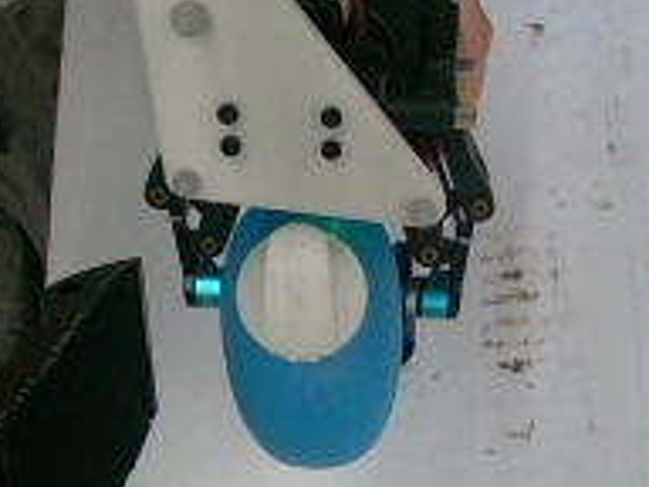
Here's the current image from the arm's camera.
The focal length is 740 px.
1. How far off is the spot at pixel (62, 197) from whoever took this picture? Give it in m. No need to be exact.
0.39 meters
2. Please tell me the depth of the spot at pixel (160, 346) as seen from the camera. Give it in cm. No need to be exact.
37 centimeters
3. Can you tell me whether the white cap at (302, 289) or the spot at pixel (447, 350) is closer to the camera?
The white cap at (302, 289)
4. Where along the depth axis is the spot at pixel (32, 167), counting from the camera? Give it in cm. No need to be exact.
44 centimeters
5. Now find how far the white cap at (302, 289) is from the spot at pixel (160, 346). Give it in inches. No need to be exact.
8 inches
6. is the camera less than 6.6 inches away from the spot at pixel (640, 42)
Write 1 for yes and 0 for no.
0
